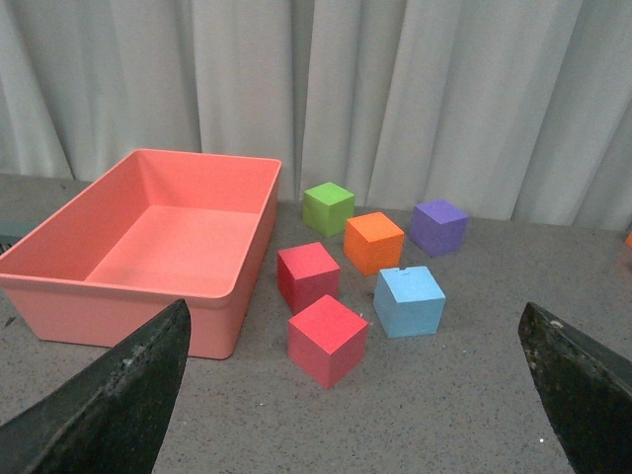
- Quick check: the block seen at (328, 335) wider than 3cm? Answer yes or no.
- yes
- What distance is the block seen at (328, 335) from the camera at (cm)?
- approx. 39.0cm
